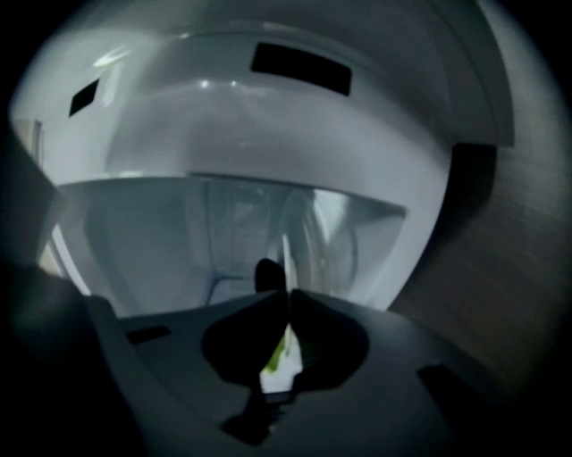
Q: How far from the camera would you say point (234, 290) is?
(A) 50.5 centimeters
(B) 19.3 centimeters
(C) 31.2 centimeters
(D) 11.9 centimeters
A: C
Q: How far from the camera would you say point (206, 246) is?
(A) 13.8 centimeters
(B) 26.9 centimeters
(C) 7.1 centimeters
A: B
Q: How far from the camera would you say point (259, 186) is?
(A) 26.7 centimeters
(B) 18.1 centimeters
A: A
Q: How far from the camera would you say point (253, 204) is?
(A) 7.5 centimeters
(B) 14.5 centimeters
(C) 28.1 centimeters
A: C
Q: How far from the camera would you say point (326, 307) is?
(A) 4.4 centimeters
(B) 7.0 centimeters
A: B
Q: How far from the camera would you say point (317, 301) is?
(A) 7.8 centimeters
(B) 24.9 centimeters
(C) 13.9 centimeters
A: A
